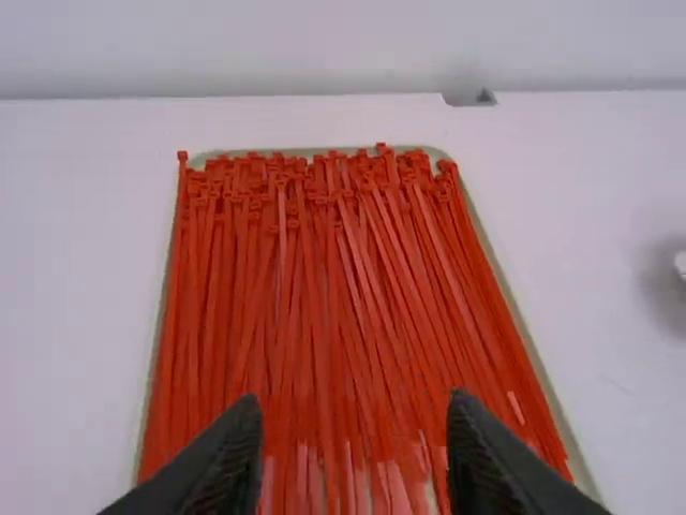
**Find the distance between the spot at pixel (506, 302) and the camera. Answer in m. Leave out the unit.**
0.323

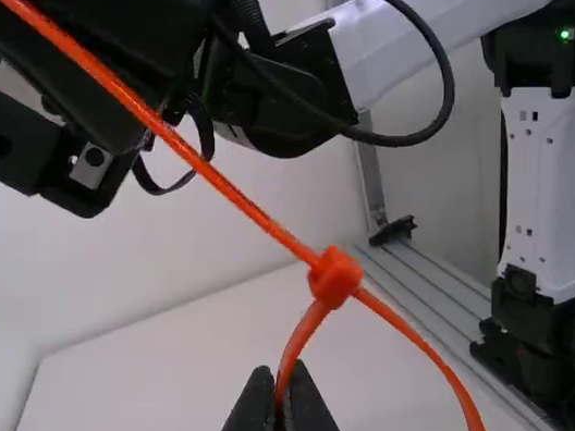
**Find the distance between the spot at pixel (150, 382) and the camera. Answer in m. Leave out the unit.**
0.717

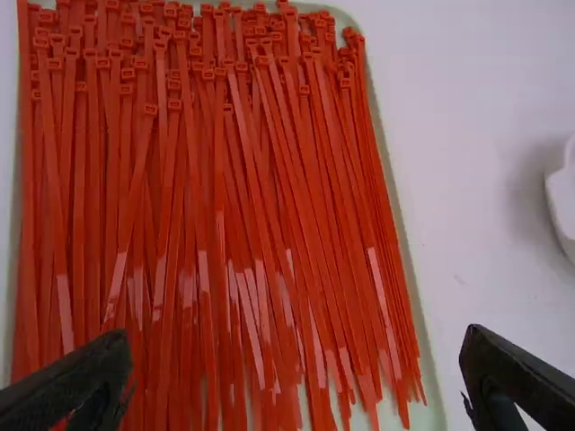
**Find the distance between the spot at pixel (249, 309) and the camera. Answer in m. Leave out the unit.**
0.230

